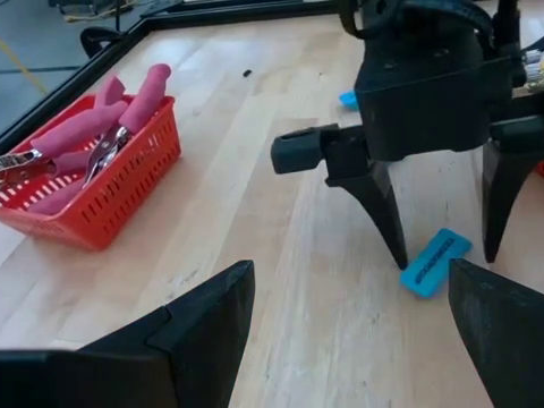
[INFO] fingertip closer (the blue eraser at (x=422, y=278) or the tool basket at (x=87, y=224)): The blue eraser
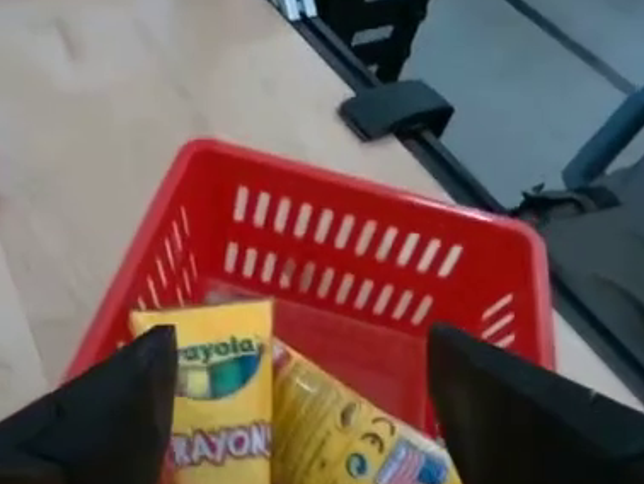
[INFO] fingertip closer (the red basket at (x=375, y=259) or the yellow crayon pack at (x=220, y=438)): The yellow crayon pack
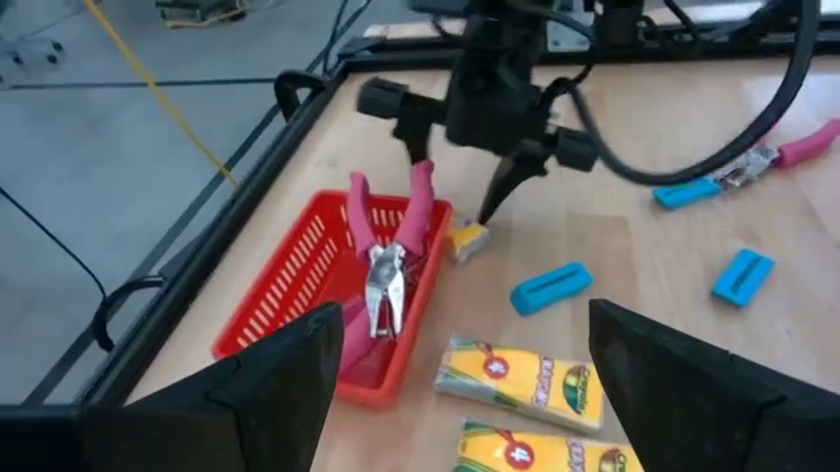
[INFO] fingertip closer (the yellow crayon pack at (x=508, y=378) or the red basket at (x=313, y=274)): The yellow crayon pack
